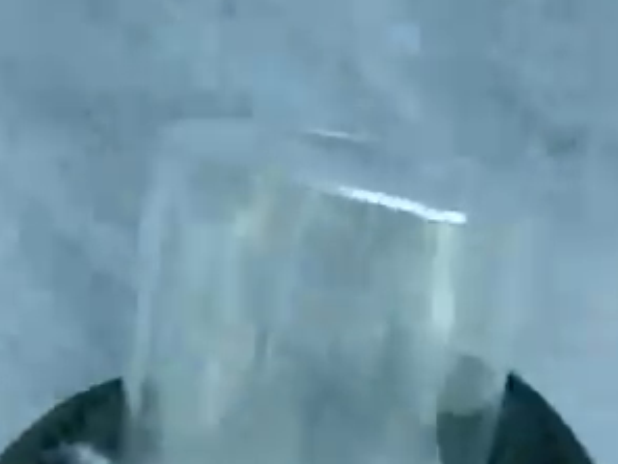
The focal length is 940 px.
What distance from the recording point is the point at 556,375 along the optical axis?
0.399 ft

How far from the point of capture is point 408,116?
11.5 centimetres

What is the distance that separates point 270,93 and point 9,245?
0.040 meters

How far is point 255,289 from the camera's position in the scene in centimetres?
11.5

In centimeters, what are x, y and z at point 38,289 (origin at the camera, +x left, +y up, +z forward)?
(3.6, -0.8, 12.5)

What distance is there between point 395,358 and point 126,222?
0.039 metres

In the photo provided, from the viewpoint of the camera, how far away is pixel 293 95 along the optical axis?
0.116 metres

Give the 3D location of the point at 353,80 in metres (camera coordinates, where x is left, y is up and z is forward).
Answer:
(-0.005, 0.019, 0.115)

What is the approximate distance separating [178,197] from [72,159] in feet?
0.048

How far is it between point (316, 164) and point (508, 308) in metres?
0.030

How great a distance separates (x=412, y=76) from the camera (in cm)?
11.4

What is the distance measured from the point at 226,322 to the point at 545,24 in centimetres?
5.3

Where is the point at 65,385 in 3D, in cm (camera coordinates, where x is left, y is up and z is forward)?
(3.3, -2.1, 12.8)

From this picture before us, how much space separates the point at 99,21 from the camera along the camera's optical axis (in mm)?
116

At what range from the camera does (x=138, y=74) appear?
0.384 feet

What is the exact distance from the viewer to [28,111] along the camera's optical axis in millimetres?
119

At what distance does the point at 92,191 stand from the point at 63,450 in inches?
1.37

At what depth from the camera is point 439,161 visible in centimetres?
11.6
